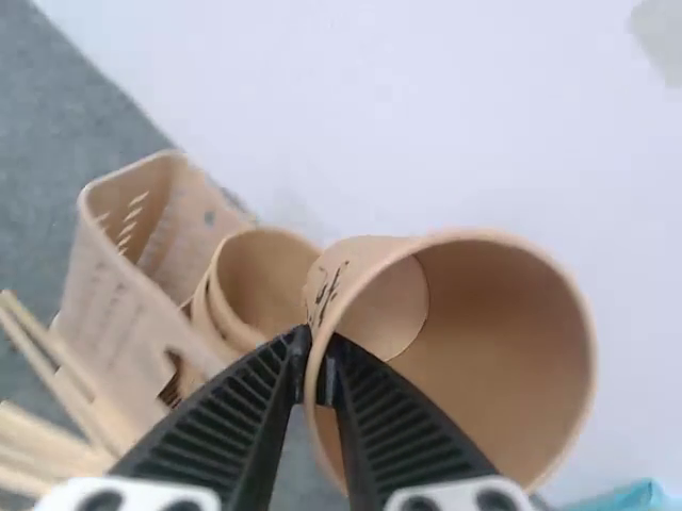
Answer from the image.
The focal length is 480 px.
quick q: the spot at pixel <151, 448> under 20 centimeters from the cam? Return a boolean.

True

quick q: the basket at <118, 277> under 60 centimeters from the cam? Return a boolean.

True

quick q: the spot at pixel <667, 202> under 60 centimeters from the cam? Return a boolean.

True

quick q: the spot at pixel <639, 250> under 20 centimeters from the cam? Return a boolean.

False

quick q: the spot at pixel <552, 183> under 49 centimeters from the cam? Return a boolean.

True

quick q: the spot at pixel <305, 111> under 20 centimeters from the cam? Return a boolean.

False

